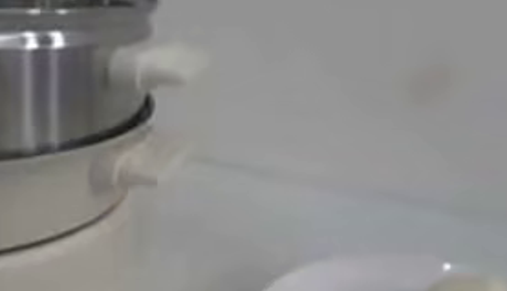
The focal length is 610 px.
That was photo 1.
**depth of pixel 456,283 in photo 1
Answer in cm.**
49.6 cm

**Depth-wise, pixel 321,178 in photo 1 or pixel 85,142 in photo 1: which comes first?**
Pixel 85,142 in photo 1

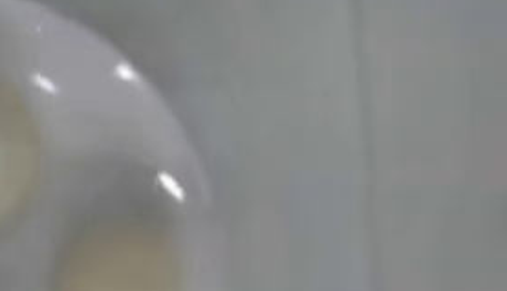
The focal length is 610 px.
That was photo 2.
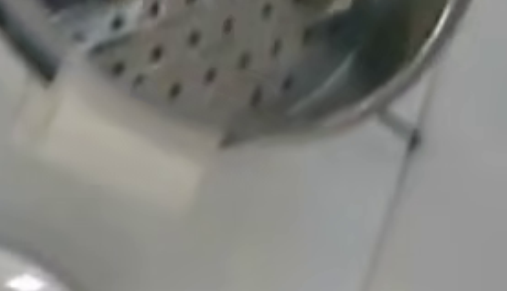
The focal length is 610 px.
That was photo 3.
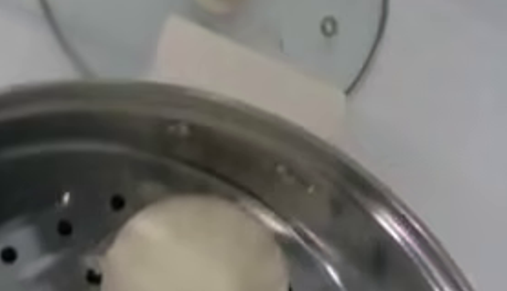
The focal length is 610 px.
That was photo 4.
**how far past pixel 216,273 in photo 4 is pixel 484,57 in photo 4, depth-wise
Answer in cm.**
31.3 cm

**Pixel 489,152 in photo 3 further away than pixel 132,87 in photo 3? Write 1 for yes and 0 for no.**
1

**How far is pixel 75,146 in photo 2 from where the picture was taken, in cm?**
35.6 cm

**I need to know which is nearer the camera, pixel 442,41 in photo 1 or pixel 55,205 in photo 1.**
Pixel 55,205 in photo 1

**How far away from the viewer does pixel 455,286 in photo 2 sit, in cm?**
50.0 cm

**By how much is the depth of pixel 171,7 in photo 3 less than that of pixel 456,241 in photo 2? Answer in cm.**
16.0 cm

